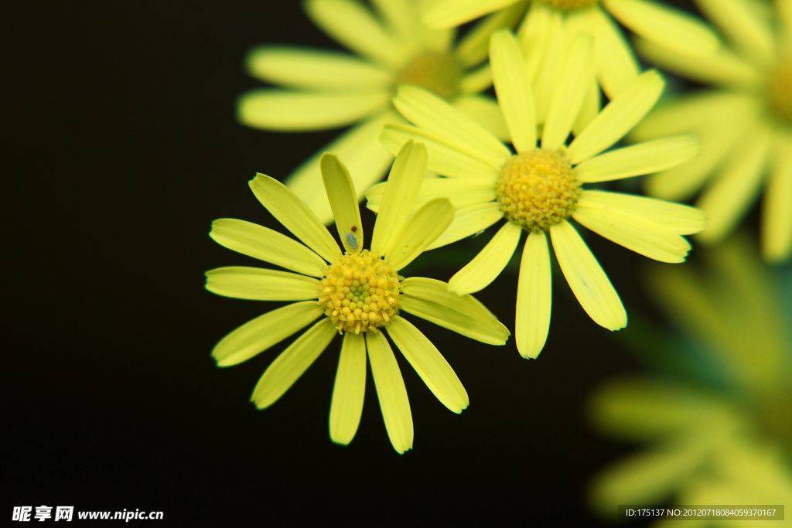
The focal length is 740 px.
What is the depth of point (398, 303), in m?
0.05
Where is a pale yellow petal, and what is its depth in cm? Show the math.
Pixel: (306, 108)
Endpoints: (237, 111), (386, 105)
Size in the image = √((386 − 237)² + (111 − 105)²) = 149 px
Physical size ≈ 1.3 cm
Depth = focal length × physical size / size in the image = 740 × 1.3 / 149 = 6.5 cm
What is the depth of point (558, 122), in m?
0.05
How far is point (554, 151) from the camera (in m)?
0.05
